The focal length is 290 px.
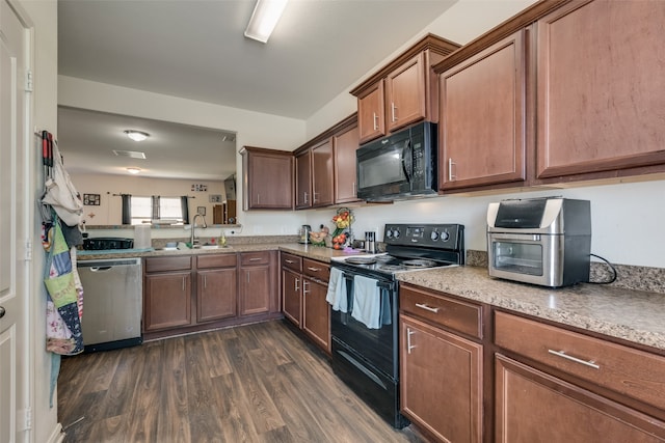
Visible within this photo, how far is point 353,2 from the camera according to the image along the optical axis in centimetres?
204

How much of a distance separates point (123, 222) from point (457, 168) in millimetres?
9030

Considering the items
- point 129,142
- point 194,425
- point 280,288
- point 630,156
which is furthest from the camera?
point 129,142

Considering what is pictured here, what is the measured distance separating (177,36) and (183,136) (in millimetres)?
2610

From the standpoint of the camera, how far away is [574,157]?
117 centimetres

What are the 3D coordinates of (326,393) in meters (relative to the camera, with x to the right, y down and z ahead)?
(-0.04, 1.21, 2.03)

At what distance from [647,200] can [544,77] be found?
2.19 feet

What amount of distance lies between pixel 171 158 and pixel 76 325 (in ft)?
17.8

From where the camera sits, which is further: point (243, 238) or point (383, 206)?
point (243, 238)

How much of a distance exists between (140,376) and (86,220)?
7.38 m

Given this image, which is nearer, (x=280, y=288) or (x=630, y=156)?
(x=630, y=156)

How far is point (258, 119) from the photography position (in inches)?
159

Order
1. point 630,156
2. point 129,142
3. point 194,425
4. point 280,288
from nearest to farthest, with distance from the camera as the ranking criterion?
point 630,156 < point 194,425 < point 280,288 < point 129,142

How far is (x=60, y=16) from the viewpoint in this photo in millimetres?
2125

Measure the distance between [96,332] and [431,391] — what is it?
9.64ft

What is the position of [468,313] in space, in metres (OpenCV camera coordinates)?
(0.59, 0.40, 1.26)

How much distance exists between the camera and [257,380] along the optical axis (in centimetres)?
221

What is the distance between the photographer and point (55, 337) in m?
1.51

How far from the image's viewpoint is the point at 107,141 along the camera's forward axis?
16.4ft

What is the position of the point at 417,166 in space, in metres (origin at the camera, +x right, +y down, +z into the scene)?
(0.53, -0.35, 1.82)

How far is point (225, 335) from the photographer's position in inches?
121

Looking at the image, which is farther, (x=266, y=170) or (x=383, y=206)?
(x=266, y=170)

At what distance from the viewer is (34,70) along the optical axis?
139 centimetres
